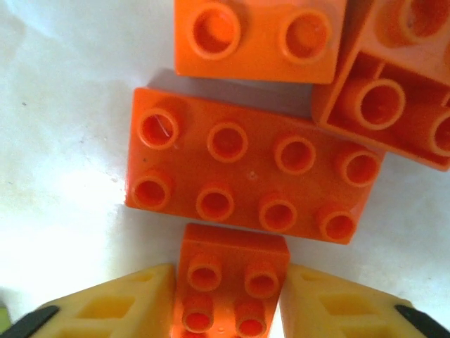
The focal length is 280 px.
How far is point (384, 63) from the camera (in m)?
0.05
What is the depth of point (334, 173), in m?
0.07
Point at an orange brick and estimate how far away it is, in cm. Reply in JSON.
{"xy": [211, 161], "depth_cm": 6.7}
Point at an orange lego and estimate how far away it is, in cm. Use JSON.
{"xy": [282, 40], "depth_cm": 4.8}
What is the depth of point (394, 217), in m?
0.08
